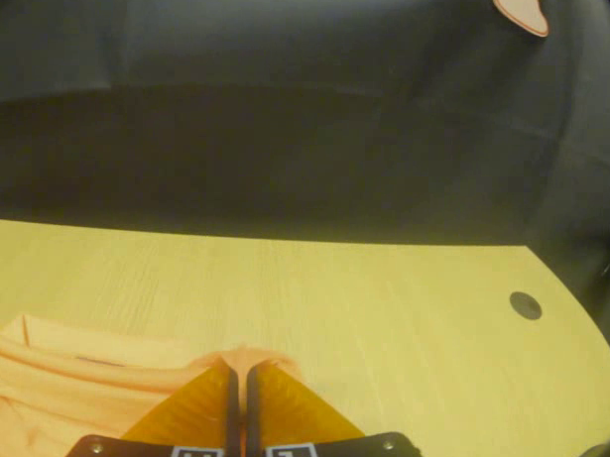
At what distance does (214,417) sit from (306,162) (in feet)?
0.985

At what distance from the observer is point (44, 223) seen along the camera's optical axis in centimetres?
30.9

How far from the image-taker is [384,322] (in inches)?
10.37

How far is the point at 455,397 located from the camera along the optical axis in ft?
0.647

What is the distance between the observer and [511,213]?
431 millimetres

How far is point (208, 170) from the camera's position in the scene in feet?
1.066

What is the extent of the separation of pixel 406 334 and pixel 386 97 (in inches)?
10.74

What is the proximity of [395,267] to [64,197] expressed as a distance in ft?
1.313

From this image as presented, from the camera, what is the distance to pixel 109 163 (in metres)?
0.297

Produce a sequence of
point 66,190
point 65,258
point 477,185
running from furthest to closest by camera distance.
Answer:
point 477,185
point 66,190
point 65,258

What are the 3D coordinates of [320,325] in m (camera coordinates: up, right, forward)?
(-0.089, 0.015, 0.248)

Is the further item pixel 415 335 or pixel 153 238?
pixel 153 238

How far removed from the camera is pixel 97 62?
241mm

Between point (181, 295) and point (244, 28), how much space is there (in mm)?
301

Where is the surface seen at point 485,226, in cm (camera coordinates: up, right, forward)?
(0.2, 28.2, 43.5)

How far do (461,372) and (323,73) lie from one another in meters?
0.344

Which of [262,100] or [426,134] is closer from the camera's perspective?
[262,100]

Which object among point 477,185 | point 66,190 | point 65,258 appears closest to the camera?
point 65,258

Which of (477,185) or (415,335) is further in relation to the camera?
(477,185)

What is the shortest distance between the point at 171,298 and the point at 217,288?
0.138 ft

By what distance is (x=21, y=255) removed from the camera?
0.748 ft

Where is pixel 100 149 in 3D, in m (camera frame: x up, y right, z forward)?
(0.101, -0.221, 0.287)

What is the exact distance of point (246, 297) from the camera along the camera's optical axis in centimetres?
26.1
